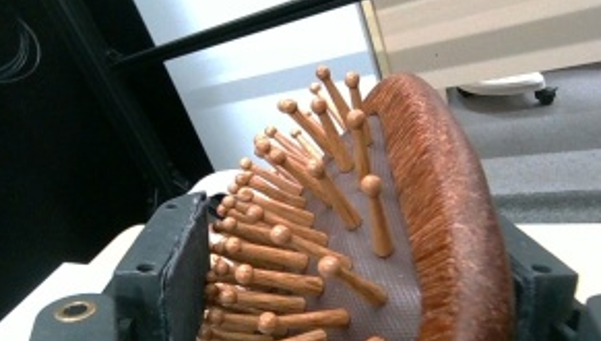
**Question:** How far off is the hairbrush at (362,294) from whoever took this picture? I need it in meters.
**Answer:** 0.085m

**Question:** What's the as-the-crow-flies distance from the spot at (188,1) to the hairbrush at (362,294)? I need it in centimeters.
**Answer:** 146.9cm

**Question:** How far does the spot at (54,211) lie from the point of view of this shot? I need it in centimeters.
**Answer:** 132.6cm

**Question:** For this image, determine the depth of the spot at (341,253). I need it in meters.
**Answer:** 0.097m

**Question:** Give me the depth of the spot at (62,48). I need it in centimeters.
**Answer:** 133.7cm

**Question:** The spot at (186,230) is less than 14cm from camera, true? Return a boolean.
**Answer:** True

